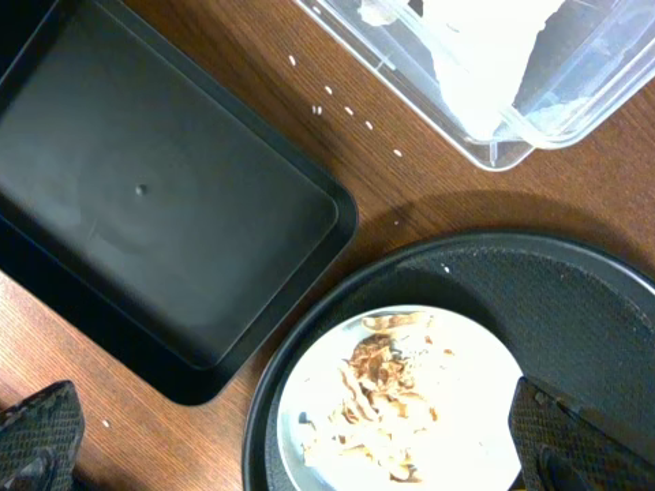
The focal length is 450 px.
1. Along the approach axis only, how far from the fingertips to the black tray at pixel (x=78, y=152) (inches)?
9.8 in
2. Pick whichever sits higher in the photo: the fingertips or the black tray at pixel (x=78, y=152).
the black tray at pixel (x=78, y=152)
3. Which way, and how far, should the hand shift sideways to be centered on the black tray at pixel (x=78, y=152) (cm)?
16.2 cm left
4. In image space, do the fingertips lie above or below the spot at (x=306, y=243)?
below
